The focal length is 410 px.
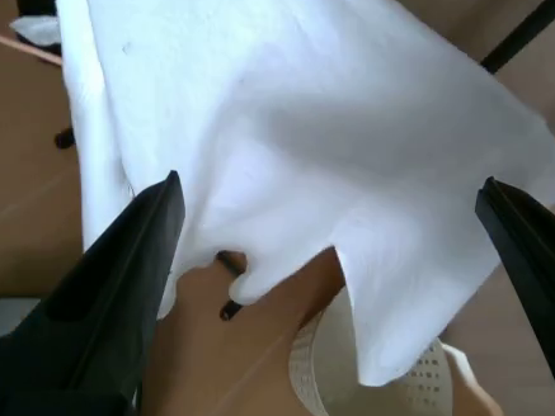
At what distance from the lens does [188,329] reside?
1.243 metres

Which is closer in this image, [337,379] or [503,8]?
[503,8]

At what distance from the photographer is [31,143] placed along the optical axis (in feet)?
4.335

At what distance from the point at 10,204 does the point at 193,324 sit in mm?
635

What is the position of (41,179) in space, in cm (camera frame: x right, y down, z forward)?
(-70.9, -8.6, 129.7)

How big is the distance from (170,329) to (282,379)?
14.50 inches

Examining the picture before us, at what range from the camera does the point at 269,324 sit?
1312 mm

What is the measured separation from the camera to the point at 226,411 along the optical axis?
1.195 meters

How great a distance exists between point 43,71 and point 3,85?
124 mm

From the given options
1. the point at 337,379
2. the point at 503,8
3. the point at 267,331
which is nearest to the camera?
the point at 503,8

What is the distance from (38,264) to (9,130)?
0.434 metres

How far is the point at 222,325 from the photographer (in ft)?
4.175

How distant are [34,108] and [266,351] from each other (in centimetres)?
105.3

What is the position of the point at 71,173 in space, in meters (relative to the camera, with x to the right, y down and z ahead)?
(-0.617, -0.105, 1.293)

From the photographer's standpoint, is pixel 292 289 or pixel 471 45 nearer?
pixel 471 45

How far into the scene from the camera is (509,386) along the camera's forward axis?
1305 mm

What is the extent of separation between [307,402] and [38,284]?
819 mm

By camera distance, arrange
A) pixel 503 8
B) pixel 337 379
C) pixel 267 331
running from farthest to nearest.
1. pixel 267 331
2. pixel 337 379
3. pixel 503 8

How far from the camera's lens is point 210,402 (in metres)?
1.192

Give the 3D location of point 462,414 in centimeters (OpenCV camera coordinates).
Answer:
(63.7, 70.8, 138.3)

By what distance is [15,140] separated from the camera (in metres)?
1.315

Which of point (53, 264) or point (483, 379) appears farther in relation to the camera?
point (483, 379)

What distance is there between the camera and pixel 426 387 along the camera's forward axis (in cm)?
114.6
